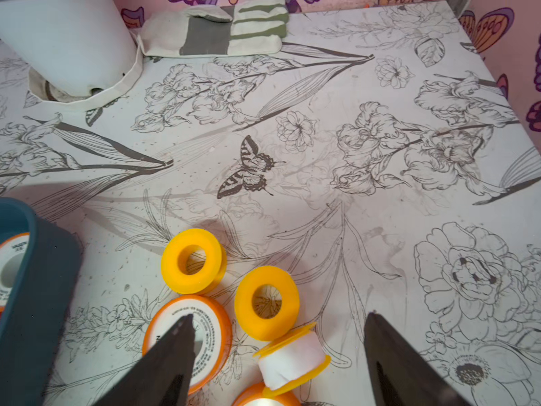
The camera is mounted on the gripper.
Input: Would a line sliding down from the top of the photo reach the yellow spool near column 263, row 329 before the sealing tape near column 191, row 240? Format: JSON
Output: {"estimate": "no"}
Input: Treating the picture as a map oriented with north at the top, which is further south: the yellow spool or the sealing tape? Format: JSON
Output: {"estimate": "the yellow spool"}
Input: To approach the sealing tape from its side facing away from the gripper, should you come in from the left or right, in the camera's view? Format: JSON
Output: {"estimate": "left"}
